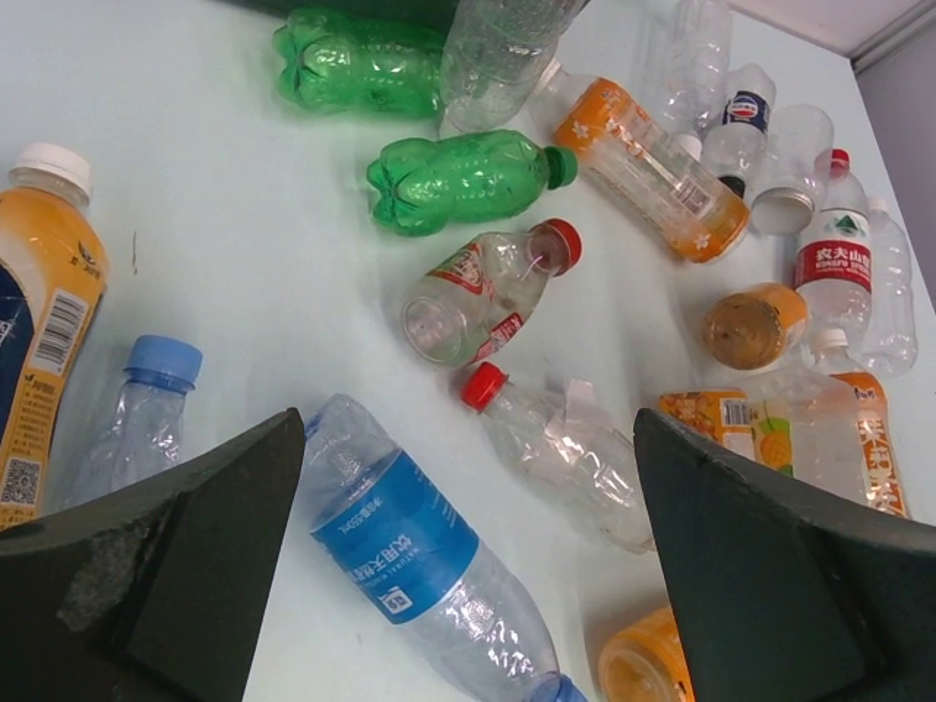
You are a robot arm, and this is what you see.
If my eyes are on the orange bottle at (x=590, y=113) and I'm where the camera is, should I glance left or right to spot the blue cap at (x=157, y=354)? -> left
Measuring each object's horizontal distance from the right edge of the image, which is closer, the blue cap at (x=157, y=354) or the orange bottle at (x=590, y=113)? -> the orange bottle
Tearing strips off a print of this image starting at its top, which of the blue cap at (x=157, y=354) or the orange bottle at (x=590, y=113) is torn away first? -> the orange bottle
